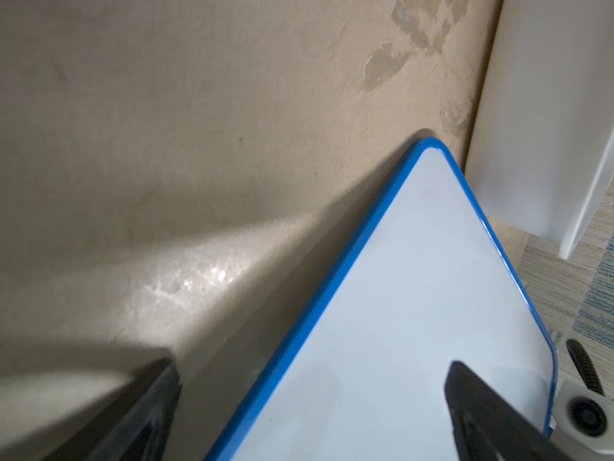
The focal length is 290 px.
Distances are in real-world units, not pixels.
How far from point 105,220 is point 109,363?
0.037 metres

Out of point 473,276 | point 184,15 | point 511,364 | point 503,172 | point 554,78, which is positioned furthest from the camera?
point 511,364

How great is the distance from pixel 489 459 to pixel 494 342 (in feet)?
0.604

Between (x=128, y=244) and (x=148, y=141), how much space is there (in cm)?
2.4

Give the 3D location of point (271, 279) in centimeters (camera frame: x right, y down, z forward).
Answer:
(-1.3, 1.6, 10.6)

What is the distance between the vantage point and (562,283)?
0.542 meters

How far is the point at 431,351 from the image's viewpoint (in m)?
0.185

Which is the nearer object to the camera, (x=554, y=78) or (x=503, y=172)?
(x=554, y=78)

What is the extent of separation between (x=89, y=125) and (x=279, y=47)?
0.170ft

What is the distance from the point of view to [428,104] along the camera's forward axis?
0.453 feet

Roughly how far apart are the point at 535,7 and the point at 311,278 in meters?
0.181

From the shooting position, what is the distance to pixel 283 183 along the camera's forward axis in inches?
3.81

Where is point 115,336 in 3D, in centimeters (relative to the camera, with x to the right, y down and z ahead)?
(-5.0, 2.5, 7.7)

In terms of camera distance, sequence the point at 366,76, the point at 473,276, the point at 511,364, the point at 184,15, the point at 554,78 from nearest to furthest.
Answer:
the point at 184,15 → the point at 366,76 → the point at 554,78 → the point at 473,276 → the point at 511,364

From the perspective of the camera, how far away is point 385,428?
0.170 m

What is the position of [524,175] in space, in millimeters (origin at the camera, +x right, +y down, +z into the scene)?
(134, -32, 171)

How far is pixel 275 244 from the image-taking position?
0.102 metres

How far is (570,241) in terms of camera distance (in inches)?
6.53

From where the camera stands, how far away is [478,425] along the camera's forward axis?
79 mm

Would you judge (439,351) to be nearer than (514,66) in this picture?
No

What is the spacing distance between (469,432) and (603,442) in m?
0.199

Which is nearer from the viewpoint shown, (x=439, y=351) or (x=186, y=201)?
(x=186, y=201)

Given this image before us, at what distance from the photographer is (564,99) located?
14.8 centimetres
